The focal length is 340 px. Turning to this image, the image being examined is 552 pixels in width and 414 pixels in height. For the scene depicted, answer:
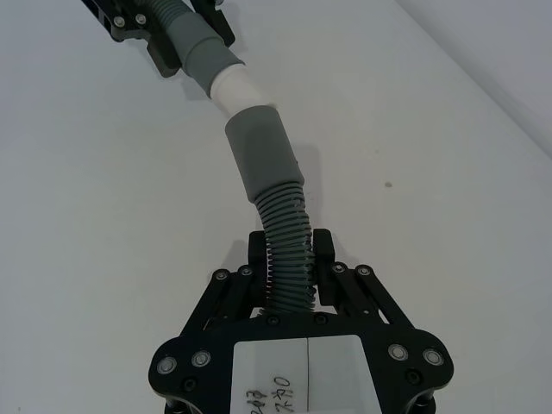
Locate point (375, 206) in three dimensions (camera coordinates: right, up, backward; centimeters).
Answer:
(6.3, 0.0, -21.7)

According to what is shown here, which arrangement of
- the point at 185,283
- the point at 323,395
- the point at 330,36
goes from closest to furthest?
the point at 323,395
the point at 185,283
the point at 330,36

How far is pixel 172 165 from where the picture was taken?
208 mm

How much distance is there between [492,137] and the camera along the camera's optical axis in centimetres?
25.0

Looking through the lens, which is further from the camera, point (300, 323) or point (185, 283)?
point (185, 283)

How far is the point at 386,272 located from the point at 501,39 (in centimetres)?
21.0

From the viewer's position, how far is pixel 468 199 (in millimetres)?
226

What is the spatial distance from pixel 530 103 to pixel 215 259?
271 millimetres

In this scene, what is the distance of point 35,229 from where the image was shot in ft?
0.587

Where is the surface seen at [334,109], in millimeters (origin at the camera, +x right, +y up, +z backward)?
(41, 70, -243)

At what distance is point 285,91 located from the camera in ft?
0.794

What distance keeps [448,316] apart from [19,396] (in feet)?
0.708

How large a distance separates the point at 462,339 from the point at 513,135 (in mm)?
162

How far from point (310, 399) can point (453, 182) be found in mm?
193

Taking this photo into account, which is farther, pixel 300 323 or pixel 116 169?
pixel 116 169

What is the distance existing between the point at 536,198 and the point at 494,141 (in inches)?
1.97

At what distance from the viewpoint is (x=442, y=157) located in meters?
0.238

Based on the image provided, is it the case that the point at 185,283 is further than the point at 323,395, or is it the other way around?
the point at 185,283

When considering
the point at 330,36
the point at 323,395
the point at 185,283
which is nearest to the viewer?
the point at 323,395

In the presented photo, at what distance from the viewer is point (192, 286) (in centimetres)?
17.8

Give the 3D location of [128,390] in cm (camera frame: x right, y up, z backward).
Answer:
(-6.7, -8.3, -15.1)

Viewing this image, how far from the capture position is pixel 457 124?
0.824 ft

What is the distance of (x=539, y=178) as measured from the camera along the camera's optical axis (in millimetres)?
240
